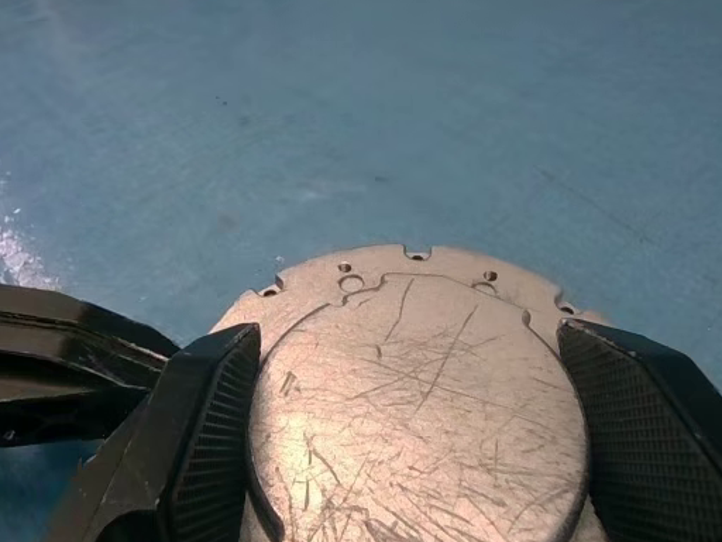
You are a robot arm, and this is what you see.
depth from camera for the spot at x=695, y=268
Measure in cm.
17.3 cm.
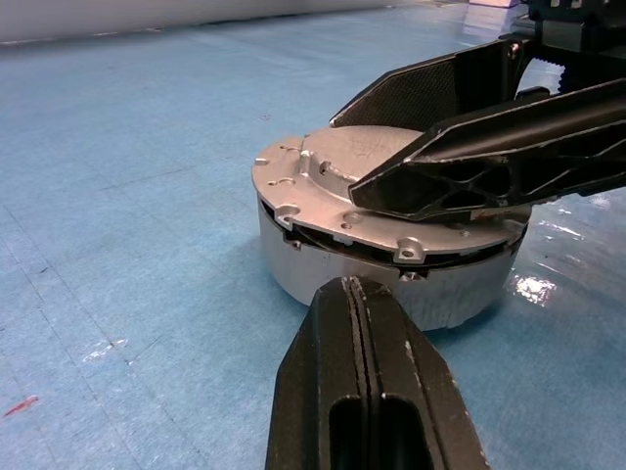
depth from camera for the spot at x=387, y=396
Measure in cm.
6.0 cm.
